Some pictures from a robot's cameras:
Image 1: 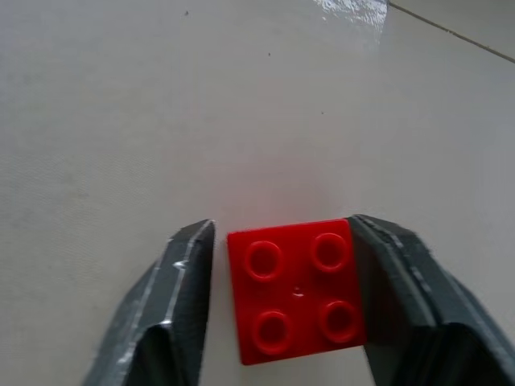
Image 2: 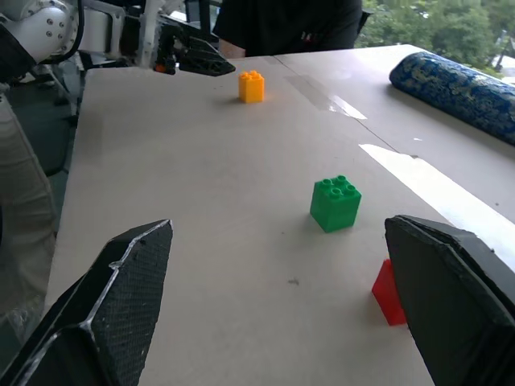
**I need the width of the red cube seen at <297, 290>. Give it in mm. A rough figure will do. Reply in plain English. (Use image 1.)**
The red cube seen at <297, 290> is approximately 33 millimetres in width.

